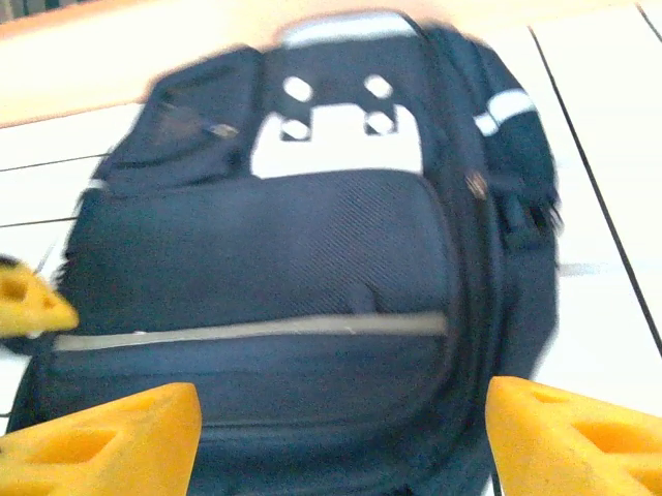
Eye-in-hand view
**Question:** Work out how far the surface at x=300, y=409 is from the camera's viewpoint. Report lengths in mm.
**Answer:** 187mm

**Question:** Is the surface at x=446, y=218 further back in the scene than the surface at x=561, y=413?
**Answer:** yes

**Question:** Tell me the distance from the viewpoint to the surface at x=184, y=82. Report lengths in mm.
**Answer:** 385mm

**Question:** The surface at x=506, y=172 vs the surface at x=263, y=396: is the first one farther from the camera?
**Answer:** yes

